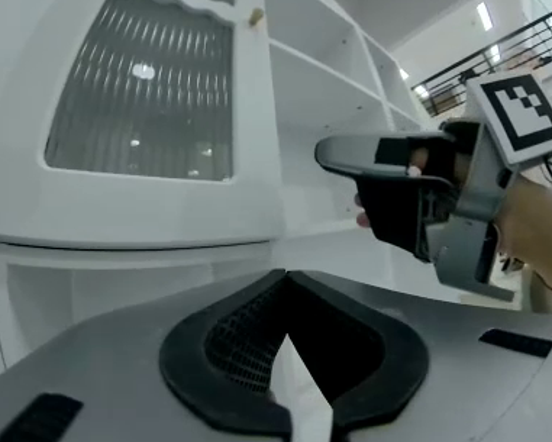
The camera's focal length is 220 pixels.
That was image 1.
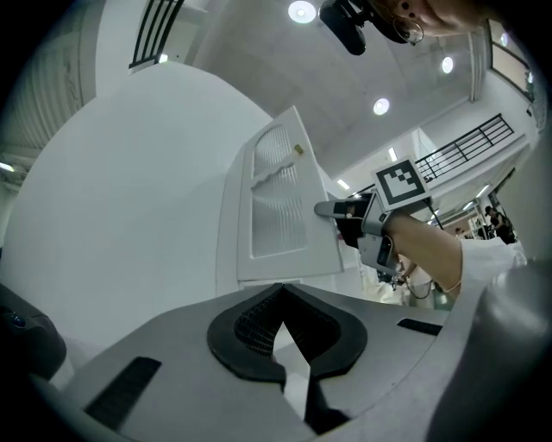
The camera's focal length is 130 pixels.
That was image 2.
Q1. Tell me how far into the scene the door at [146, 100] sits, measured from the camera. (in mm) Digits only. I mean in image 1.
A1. 178

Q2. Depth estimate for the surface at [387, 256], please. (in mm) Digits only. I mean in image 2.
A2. 154

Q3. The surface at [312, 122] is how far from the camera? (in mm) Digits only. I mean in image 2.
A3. 4016

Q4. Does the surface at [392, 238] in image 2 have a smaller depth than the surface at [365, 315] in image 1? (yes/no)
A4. no

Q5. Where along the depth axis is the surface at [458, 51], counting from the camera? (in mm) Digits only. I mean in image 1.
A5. 3176

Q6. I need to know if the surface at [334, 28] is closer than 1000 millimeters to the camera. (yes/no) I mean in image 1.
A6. yes

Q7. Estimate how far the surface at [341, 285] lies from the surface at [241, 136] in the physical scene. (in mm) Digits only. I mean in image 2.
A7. 1597

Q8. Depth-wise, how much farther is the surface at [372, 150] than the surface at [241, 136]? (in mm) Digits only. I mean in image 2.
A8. 3189

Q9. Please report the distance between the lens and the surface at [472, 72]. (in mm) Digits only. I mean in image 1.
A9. 2774

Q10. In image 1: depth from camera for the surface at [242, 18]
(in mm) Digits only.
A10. 237

